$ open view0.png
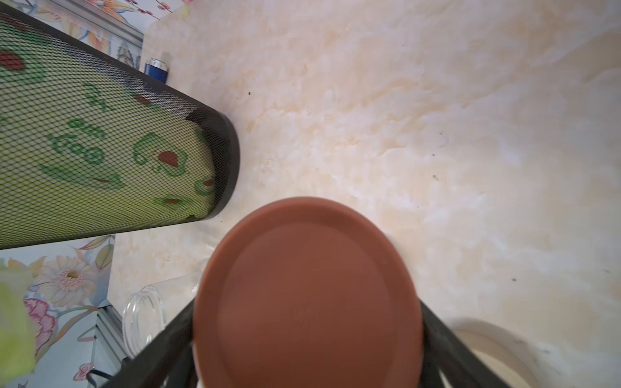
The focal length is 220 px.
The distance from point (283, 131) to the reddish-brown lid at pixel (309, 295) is 25 centimetres.
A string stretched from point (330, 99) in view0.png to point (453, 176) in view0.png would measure 16 centimetres.
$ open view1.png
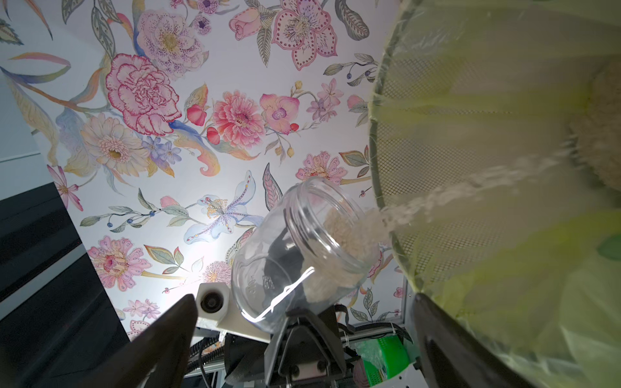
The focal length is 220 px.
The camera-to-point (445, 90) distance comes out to 22 centimetres.
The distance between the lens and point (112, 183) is 55 centimetres.
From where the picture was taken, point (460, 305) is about 16 centimetres away.
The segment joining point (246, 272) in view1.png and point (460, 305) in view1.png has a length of 16 centimetres.
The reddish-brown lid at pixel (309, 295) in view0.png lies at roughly 8 centimetres from the camera.
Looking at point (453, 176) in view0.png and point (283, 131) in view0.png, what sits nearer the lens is point (453, 176) in view0.png.
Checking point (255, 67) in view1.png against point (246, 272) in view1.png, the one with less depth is point (246, 272) in view1.png.
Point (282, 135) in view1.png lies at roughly 57 centimetres from the camera.
